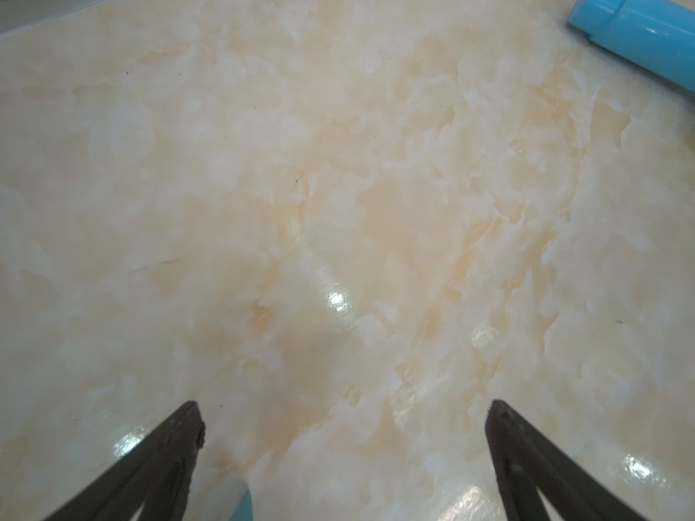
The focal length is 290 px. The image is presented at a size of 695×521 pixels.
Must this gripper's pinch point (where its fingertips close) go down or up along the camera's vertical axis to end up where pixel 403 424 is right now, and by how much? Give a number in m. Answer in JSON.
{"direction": "down", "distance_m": 0.027}

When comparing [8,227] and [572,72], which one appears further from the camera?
[572,72]

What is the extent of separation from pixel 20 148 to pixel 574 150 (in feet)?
1.035

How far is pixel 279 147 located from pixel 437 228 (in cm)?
9.9

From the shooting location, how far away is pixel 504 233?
0.174 meters

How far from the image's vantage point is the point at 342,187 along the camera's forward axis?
0.535ft

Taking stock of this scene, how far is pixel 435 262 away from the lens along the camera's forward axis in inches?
6.44

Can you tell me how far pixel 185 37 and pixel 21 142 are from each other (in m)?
0.097

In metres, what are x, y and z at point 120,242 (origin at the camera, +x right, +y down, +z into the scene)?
(-0.110, -0.008, 0.140)

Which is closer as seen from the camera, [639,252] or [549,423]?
[549,423]

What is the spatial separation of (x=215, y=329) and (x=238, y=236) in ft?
0.145

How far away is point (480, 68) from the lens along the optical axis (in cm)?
19.4

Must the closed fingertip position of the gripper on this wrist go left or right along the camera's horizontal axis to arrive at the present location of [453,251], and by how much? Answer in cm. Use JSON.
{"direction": "right", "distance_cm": 6.0}

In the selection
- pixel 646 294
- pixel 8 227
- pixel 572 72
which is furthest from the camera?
pixel 572 72

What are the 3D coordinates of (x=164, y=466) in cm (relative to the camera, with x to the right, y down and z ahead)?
(-4.8, 5.1, 7.8)

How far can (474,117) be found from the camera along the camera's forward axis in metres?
0.186

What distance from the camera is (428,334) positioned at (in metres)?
0.155

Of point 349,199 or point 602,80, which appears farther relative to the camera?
point 602,80

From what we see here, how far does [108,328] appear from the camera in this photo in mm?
133

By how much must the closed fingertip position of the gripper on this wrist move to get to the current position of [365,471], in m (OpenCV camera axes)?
(0.009, 0.044, 0.043)

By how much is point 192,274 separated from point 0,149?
0.108 meters

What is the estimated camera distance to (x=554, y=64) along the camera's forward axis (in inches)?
8.06

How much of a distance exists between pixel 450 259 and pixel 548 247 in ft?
0.213

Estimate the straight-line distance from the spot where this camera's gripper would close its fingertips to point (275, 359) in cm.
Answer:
5.7

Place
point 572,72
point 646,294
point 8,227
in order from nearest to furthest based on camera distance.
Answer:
1. point 8,227
2. point 646,294
3. point 572,72

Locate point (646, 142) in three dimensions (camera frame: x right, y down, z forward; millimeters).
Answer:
(210, -78, 204)

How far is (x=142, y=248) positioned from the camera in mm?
141
